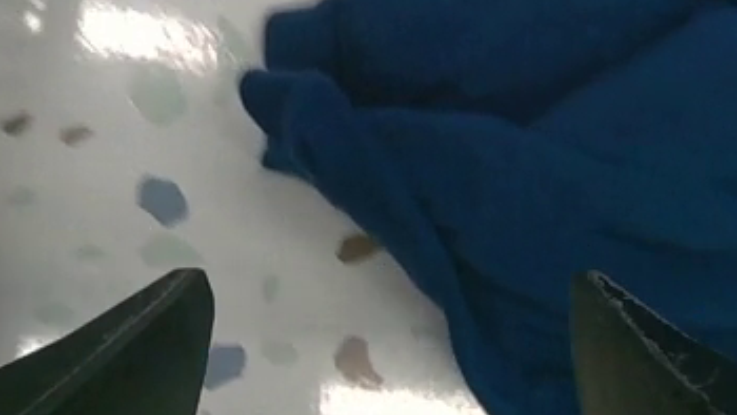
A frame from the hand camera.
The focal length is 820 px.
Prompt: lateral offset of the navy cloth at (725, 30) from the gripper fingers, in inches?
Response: 3.6 inches to the right

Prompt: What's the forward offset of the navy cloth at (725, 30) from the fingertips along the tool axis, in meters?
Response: Approx. 0.096 meters

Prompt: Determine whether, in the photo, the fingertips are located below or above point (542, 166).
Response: Below

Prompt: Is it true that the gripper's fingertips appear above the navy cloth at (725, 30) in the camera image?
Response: No

